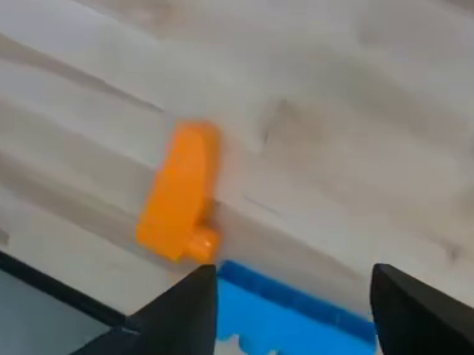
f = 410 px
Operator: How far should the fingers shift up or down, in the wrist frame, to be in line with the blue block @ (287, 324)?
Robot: Looks like 12.5 cm down.
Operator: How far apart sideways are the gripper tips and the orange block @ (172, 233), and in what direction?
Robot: 7.6 cm to the left to line up with the orange block @ (172, 233).
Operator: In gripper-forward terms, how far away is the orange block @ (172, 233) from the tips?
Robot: Around 17.5 cm forward.
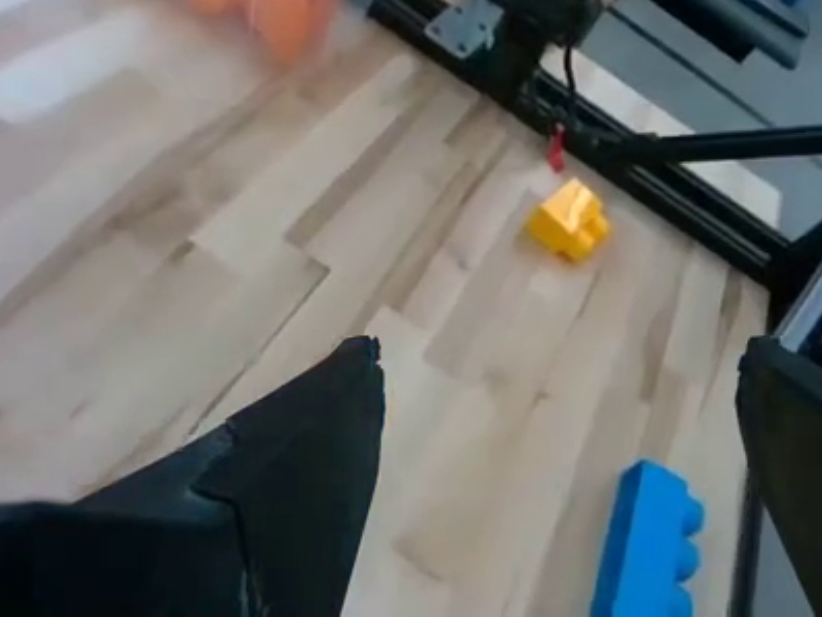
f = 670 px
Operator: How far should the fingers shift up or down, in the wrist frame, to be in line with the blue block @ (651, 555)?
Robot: Looks like 27.4 cm down.
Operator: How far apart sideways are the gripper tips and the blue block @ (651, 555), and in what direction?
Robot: 8.4 cm to the right to line up with the blue block @ (651, 555).
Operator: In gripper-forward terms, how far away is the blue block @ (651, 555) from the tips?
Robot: Around 23.9 cm forward.
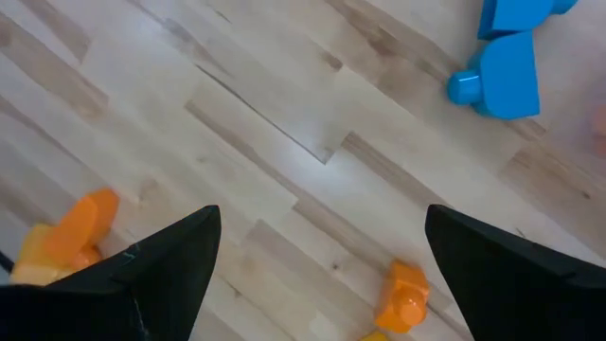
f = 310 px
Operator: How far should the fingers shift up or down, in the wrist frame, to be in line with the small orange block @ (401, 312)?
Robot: Looks like 14.9 cm down.
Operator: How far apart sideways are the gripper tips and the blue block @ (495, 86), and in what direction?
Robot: 14.0 cm to the right to line up with the blue block @ (495, 86).
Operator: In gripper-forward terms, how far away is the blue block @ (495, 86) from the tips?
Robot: Around 14.9 cm forward.
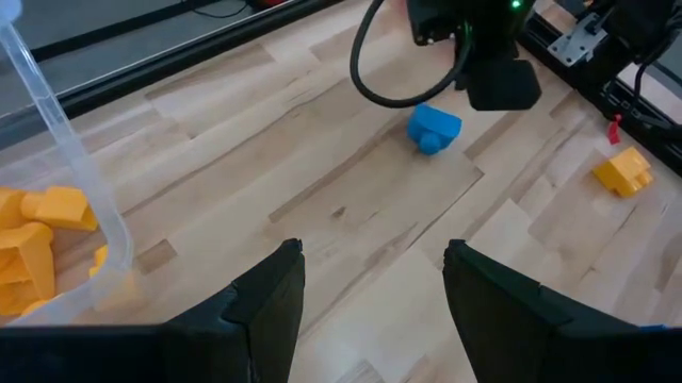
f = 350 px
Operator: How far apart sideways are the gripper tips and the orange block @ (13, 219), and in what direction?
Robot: 30.7 cm to the left to line up with the orange block @ (13, 219).
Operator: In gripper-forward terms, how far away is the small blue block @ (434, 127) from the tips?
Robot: Around 34.6 cm forward.
